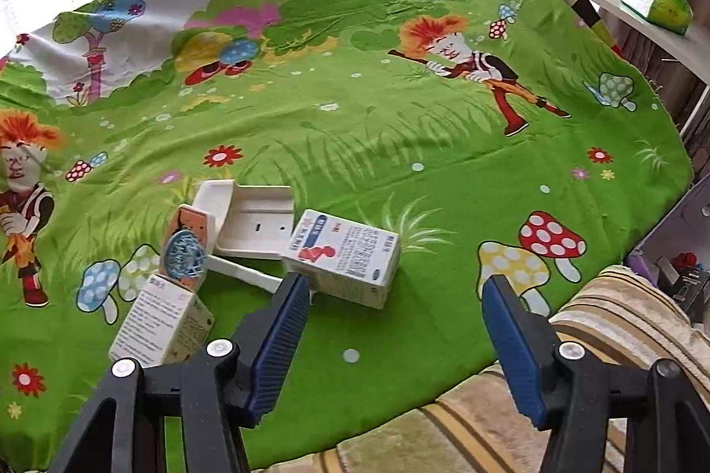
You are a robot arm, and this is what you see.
Pulling the round-tagged packet located at x=188, y=249 toward the side edge of the photo it's closest to: right or left?
Answer: left
Would a gripper starting at the right edge of the image have more or less risk of hitting the smaller carton located at x=162, y=320 than one at the left edge?
Answer: less
